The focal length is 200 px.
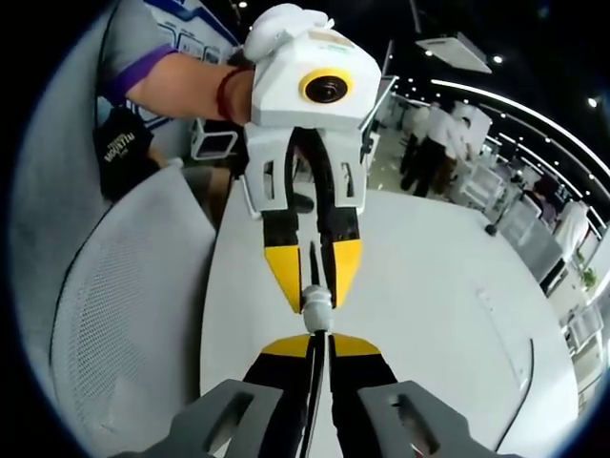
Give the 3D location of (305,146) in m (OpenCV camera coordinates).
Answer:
(-0.006, -0.073, 0.150)

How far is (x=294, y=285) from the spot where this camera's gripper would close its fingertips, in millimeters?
35

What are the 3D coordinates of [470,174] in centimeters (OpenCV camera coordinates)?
(226.1, -91.2, 216.3)

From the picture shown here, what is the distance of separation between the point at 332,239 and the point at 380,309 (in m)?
0.226

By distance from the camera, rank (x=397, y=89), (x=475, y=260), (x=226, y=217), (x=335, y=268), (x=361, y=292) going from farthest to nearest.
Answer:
(x=397, y=89) > (x=475, y=260) > (x=226, y=217) > (x=361, y=292) > (x=335, y=268)

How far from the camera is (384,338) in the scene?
0.882 ft

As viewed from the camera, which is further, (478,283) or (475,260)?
(475,260)

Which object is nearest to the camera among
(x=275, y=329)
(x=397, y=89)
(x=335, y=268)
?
(x=335, y=268)

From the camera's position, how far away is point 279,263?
136 millimetres

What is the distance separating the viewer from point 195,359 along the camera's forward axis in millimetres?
218

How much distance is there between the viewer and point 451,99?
337.8 cm

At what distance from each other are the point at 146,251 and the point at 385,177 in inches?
131.96

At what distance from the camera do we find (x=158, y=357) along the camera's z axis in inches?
6.24

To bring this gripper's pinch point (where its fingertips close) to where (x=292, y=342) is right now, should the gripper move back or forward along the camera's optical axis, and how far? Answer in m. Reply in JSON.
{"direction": "back", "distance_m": 0.035}

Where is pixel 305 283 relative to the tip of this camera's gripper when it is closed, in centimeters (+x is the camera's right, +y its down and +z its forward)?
(-1.6, 1.4, 20.0)

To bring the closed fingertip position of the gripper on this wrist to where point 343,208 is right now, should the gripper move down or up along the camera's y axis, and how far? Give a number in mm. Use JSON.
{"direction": "up", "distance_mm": 83}

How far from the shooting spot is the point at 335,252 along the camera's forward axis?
0.144 meters

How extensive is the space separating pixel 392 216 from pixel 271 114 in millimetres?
515

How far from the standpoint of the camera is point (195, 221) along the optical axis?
0.319 meters

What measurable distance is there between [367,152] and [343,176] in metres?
0.623

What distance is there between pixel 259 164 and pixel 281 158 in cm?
1.5

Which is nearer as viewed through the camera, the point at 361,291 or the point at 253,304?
the point at 253,304

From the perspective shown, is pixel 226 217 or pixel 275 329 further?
pixel 226 217

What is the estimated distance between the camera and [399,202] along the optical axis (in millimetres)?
632

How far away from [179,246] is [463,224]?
2.905 ft

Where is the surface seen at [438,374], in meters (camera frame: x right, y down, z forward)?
(0.200, 0.218, 0.220)

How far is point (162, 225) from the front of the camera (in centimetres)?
23.6
